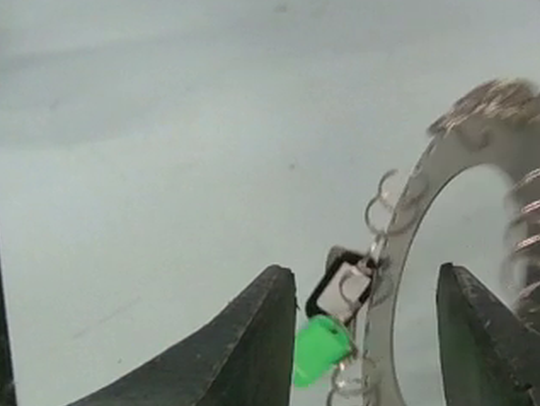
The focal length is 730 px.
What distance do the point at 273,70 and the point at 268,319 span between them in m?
0.481

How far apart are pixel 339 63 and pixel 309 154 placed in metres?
0.101

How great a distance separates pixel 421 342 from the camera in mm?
436

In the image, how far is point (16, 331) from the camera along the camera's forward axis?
443mm

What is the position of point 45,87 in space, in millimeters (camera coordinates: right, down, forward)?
(-161, -84, 560)

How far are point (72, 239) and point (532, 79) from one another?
1.247ft

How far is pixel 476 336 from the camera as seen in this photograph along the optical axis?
0.334 feet

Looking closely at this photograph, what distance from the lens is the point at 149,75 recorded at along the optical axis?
1.872ft

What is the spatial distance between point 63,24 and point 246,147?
0.189 metres

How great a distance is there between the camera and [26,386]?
42.5 centimetres

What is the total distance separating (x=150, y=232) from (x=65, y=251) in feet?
0.172

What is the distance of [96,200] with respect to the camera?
0.501 m

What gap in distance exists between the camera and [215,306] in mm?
456

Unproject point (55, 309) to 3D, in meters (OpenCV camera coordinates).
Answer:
(-0.124, 0.063, 0.453)

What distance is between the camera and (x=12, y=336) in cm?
44.1

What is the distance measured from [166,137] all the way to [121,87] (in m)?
0.060

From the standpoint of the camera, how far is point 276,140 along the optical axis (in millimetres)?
536

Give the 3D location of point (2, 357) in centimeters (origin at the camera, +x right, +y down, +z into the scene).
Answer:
(-14.8, 8.7, 43.6)
